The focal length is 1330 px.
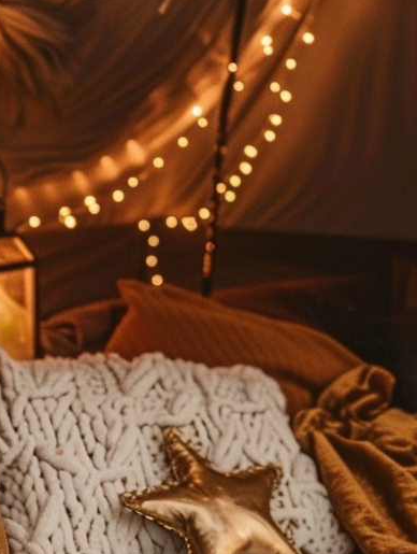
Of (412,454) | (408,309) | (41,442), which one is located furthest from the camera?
(408,309)

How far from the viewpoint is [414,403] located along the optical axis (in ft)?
8.09

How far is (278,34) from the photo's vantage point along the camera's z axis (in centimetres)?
269

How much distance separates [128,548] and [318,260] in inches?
48.8

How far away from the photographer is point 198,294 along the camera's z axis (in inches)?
105

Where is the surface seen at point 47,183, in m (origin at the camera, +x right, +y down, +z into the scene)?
(-0.31, -0.18, 2.61)

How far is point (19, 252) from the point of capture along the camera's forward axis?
230 cm

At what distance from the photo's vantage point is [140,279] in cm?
283

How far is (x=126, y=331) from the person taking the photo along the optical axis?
7.86 ft

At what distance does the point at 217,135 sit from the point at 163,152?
12 cm

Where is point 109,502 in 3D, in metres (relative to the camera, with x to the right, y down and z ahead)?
(-0.14, 0.32, 1.89)

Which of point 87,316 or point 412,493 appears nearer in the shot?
point 412,493

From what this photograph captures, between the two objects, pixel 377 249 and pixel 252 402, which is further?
pixel 377 249

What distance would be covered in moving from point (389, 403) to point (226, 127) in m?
0.65

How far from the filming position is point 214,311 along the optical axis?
245 centimetres

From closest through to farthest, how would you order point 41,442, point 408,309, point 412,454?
1. point 41,442
2. point 412,454
3. point 408,309

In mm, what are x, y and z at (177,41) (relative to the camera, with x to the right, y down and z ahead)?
(-56, -435, 2503)

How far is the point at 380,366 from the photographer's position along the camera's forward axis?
98.8 inches

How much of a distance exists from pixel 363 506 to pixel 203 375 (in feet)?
1.07

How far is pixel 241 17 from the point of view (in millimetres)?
2542

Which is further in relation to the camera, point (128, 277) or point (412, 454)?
point (128, 277)

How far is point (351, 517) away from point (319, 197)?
108 cm

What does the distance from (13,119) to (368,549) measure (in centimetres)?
103
